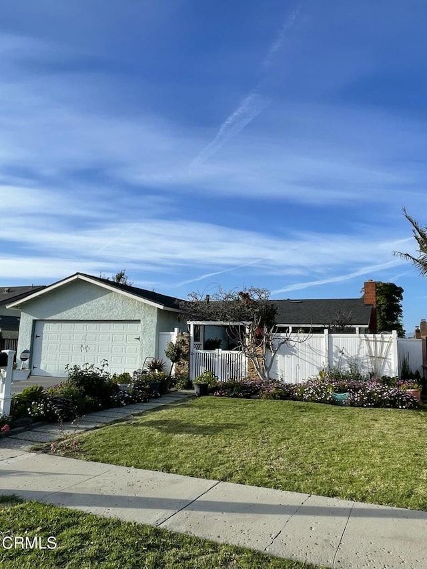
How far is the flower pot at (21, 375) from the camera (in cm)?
873.4
